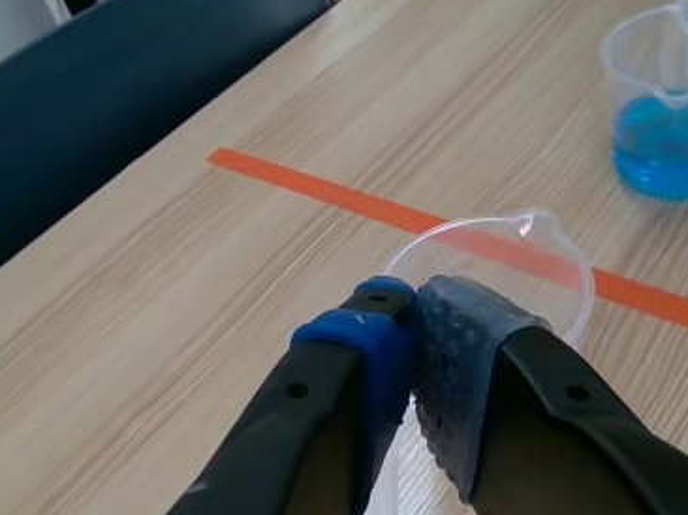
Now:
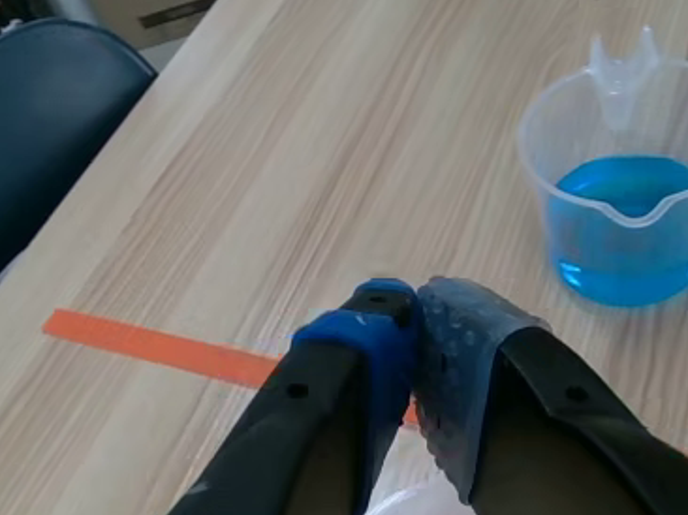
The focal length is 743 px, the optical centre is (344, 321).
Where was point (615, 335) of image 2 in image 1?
[651, 216]
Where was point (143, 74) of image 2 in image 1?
[322, 0]
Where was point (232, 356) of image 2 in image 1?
[350, 192]
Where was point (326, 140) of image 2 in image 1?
[459, 64]
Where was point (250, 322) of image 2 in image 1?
[368, 173]
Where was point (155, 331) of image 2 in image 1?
[293, 170]
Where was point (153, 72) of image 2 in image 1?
[330, 1]
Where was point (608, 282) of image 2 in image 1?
[651, 169]
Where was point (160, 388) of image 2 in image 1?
[289, 205]
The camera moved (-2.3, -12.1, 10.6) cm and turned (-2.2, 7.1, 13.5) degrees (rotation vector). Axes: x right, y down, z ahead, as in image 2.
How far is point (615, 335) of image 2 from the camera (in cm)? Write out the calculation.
Same point in image 1: (651, 216)
Lens distortion: small
With the camera's turn undone = (651, 216) rotated by (2.2, -7.1, -13.5) degrees = (516, 135)
Parallax in y = 135 - 335 = -200 px
Pixels from centre = 135 - 321 = -186 px
Depth = (focal length * move down - pixels from centre * move ahead) / parallax = (743 * (-12.1) - (-186) * 10.6) / (-200) = (-8990.3 - (-1971.6)) / (-200) = -7018.7 / (-200) = 35.1 cm
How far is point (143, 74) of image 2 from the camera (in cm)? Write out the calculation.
Same point in image 1: (322, 0)
Lens distortion: small
With the camera's turn undone = (322, 0) rotated by (2.2, -7.1, -13.5) degrees = (148, -15)
Parallax in y = -15 - 74 = -89 px
Pixels from centre = -15 - 321 = -336 px
Depth = (focal length * move down - pixels from centre * move ahead) / parallax = (743 * (-12.1) - (-336) * 10.6) / (-89) = (-8990.3 - (-3561.6)) / (-89) = -5428.7 / (-89) = 61.0 cm
